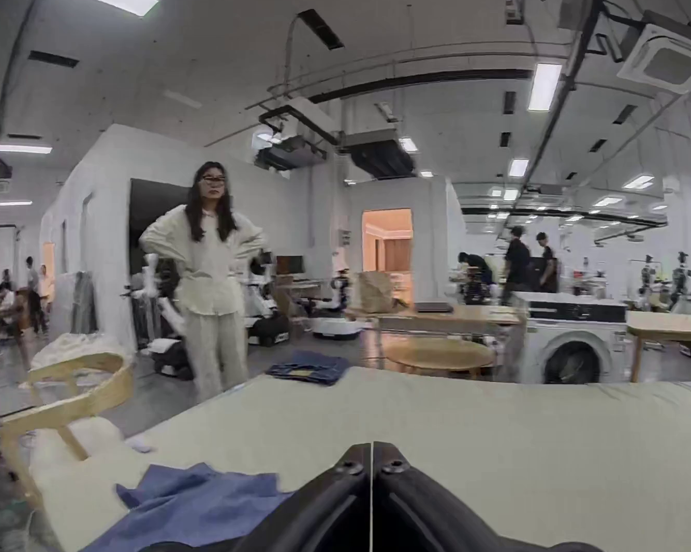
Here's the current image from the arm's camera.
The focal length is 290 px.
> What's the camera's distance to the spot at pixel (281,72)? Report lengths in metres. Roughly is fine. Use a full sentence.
The image puts the spot at pixel (281,72) at a depth of 5.2 m.
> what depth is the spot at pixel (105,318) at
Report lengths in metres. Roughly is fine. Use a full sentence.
The distance between the lens and the spot at pixel (105,318) is 2.9 m.
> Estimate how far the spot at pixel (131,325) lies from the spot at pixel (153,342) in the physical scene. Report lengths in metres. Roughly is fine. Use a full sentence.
The estimated distance from the spot at pixel (131,325) to the spot at pixel (153,342) is 1.1 m.
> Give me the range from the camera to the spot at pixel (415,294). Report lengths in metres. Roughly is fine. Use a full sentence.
The distance between the lens and the spot at pixel (415,294) is 6.4 m.
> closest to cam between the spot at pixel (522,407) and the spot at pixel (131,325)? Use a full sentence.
Between the spot at pixel (522,407) and the spot at pixel (131,325), the one closer to the camera is the spot at pixel (522,407).
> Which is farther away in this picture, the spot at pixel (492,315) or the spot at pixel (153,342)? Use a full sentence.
In this photo, of the spot at pixel (492,315) and the spot at pixel (153,342), the more distant one is the spot at pixel (153,342).
